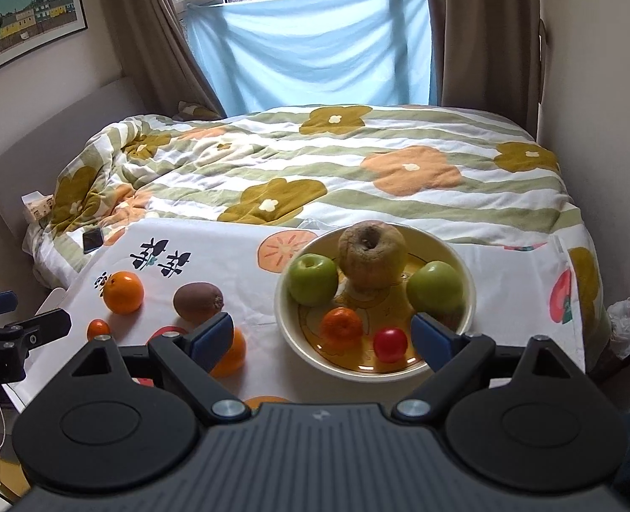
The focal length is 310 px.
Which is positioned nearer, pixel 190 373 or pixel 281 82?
pixel 190 373

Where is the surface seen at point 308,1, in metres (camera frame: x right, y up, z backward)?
(-0.037, 1.241, -1.169)

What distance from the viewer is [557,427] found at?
0.135ft

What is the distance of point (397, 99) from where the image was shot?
4.750 feet

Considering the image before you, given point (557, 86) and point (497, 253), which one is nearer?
point (497, 253)

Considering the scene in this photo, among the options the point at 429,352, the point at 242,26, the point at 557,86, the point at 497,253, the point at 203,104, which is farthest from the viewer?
the point at 203,104

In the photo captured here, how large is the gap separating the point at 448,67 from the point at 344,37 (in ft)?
1.756

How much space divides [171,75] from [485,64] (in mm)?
1690

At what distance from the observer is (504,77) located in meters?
1.055

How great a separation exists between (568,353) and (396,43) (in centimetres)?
154.2

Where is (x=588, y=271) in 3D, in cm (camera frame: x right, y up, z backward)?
(55.7, -4.0, -45.9)

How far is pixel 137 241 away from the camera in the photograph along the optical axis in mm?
493

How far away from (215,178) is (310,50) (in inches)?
35.59

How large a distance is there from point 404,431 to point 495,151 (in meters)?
1.063

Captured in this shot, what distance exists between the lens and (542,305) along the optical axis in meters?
0.281

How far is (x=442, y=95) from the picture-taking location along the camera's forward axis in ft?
4.045

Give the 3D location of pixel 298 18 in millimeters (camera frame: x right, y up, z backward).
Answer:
(-86, 1183, -1244)

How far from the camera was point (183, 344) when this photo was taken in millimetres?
95

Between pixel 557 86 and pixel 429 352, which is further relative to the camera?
pixel 557 86

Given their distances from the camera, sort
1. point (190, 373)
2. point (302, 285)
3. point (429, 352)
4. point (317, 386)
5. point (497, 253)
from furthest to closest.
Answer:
point (497, 253), point (302, 285), point (317, 386), point (429, 352), point (190, 373)

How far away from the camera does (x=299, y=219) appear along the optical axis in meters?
0.730

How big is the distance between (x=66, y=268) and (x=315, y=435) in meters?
1.075

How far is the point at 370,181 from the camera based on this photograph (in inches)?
32.63
